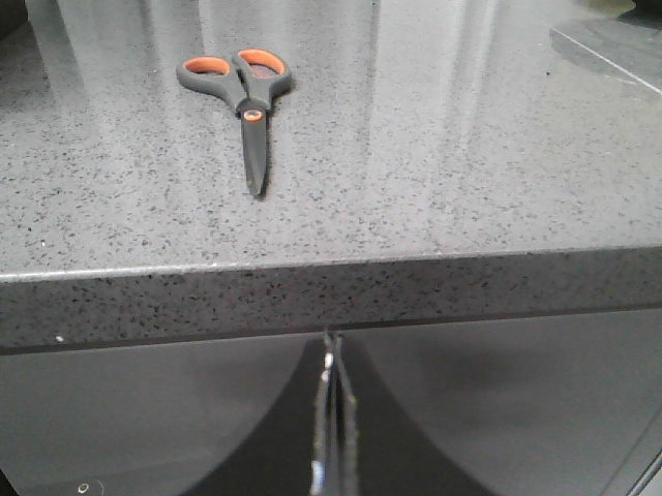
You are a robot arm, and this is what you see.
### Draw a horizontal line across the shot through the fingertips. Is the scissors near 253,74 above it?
yes

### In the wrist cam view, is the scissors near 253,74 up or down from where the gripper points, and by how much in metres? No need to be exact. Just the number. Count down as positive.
-0.05

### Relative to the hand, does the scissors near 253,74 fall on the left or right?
left

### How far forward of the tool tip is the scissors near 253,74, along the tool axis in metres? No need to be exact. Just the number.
0.28

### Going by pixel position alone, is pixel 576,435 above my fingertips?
no

